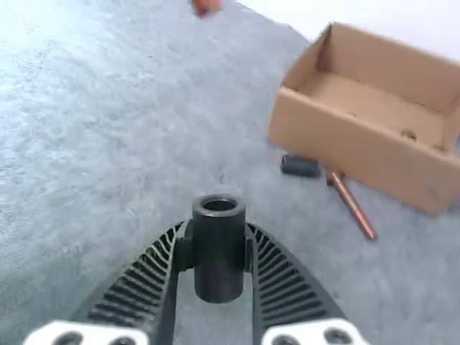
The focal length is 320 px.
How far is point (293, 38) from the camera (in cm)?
52.0
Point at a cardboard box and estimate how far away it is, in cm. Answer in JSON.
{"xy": [368, 104], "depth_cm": 42.4}
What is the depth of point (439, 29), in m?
0.405
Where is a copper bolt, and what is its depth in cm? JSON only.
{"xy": [334, 177], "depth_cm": 32.1}
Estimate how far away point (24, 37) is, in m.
0.426
